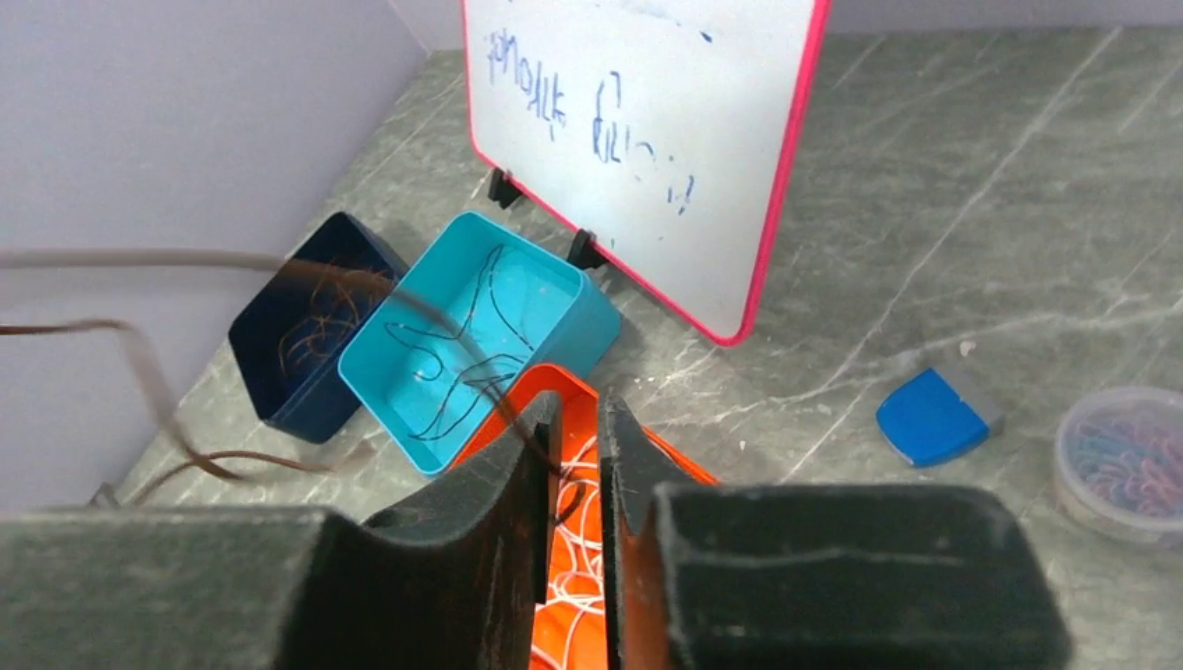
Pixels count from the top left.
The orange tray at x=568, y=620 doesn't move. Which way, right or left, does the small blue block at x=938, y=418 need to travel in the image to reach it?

Left.

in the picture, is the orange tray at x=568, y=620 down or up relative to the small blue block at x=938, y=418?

Down.

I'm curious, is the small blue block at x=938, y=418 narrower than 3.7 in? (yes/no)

Yes.

